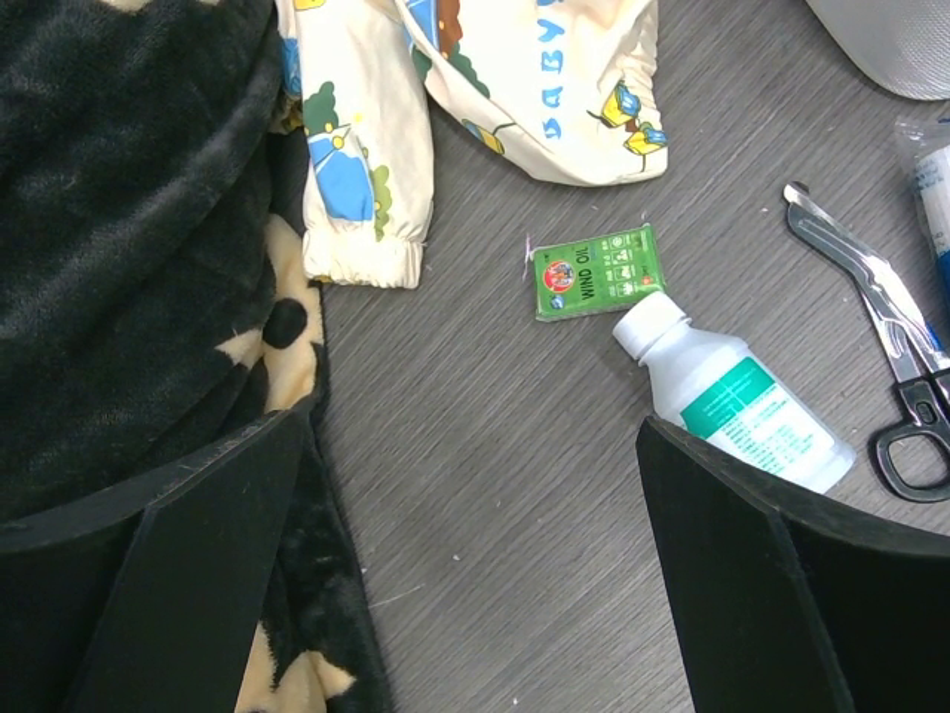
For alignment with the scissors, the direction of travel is right.
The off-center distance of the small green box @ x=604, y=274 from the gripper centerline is 6.2 centimeters right.
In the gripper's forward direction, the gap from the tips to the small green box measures 12.0 centimeters.
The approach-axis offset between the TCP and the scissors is 6.9 centimeters.
